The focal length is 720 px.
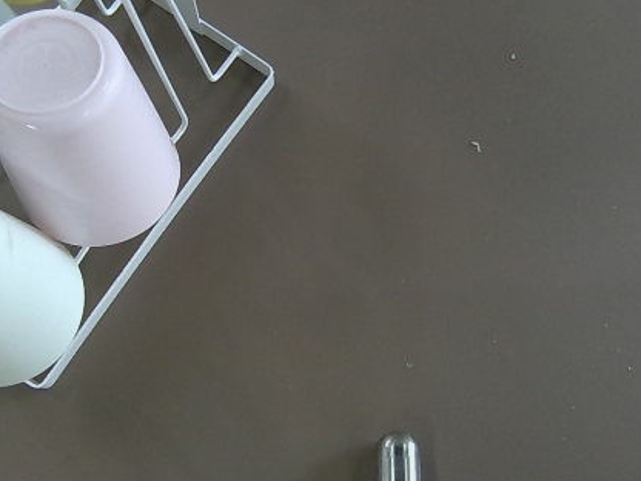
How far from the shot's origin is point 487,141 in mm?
444

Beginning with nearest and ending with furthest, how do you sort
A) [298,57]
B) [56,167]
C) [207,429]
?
[56,167]
[207,429]
[298,57]

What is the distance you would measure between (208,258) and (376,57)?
163 millimetres

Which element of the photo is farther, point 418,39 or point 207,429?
point 418,39

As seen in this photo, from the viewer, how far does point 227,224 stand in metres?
0.425

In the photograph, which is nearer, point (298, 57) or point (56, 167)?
point (56, 167)

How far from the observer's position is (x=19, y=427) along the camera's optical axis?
0.393 meters

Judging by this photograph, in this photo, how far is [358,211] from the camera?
0.430 meters

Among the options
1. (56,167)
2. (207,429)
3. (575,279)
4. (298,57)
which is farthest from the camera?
(298,57)

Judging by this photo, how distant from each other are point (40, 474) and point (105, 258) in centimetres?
12.6

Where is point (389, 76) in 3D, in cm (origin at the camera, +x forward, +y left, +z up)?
(45.1, -4.2, 10.1)

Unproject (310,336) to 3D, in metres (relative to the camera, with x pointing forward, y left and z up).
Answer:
(0.411, 0.006, -0.056)

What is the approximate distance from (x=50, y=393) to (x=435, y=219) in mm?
245

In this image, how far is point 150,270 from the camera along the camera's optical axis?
0.417 m

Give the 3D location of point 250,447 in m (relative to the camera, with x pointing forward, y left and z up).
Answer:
(0.395, 0.039, -0.116)

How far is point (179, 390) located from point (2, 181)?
0.538ft

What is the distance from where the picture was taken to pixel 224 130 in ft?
1.438

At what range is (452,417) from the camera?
1.324 feet

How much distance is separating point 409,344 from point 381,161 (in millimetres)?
112

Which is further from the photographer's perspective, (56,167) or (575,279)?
(575,279)

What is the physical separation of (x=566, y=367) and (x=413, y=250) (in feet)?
0.362

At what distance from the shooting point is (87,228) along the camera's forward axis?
31.5 cm

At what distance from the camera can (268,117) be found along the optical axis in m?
0.442
